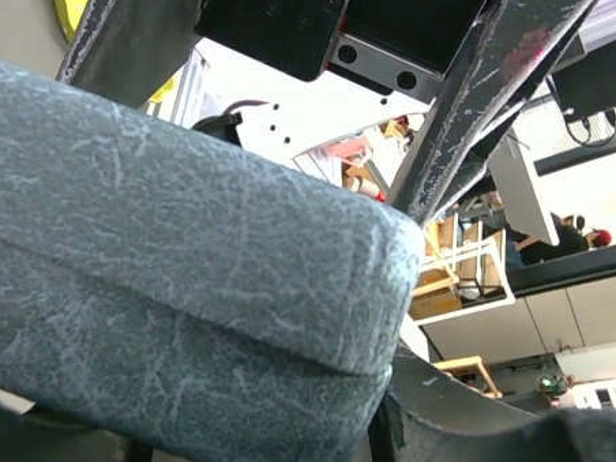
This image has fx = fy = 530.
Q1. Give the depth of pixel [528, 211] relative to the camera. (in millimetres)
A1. It's about 1077 millimetres away.

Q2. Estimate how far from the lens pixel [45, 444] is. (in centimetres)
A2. It's roughly 4.4 centimetres from the lens.

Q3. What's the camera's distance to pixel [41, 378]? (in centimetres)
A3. I'd say 6.6 centimetres.

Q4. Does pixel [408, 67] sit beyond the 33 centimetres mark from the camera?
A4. nope

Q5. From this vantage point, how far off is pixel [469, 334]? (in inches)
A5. Maybe 153.4 inches.

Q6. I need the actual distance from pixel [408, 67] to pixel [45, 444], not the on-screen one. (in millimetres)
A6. It comes to 147 millimetres.

